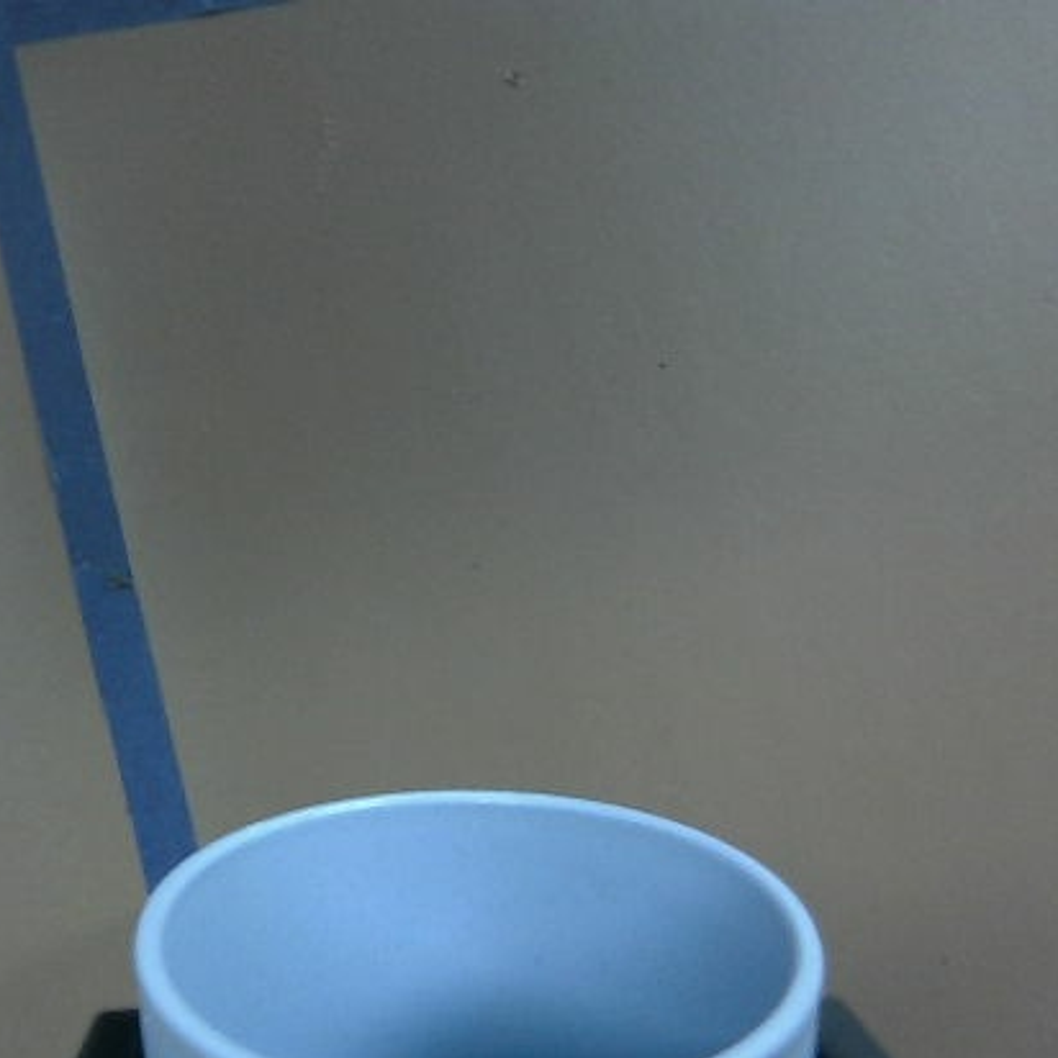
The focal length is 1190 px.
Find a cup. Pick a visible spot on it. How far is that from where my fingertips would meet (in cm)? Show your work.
Where the fingertips would meet: pixel (463, 1049), depth ≈ 16.0 cm
Cup: pixel (440, 1013), depth ≈ 18.7 cm
Forward = object depth - fingertip depth = 18.7 - 16.0 = 2.7 cm
Right of the fingertips ≈ -0.2 cm
Down from the fingertips ≈ 0.4 cm
Straight-line distance = √(forward² + right² + down²) = √(2.7² + (-0.2)² + 0.4²) = 2.7 cm
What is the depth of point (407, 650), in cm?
21.3
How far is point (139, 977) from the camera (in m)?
0.146
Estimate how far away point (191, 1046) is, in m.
0.133
